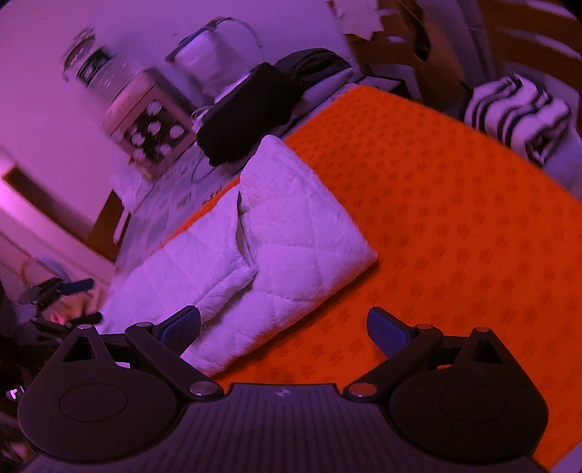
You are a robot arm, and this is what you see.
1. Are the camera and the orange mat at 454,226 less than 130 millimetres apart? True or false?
false
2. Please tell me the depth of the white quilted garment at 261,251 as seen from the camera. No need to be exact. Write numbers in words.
two hundred thirty-six millimetres
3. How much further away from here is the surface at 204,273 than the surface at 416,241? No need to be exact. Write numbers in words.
forty-two millimetres
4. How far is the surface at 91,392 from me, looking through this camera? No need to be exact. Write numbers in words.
forty-four millimetres
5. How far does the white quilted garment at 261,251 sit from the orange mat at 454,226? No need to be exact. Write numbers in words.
one hundred sixty-seven millimetres
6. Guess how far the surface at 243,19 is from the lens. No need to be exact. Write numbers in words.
eight hundred one millimetres
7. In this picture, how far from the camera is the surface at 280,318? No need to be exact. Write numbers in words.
two hundred eleven millimetres
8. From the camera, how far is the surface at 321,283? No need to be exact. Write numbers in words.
two hundred five millimetres
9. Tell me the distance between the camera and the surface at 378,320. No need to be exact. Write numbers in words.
one hundred eighteen millimetres
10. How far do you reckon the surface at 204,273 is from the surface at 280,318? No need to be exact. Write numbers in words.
eighty-six millimetres
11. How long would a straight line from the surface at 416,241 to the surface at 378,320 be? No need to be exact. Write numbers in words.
one hundred fifteen millimetres
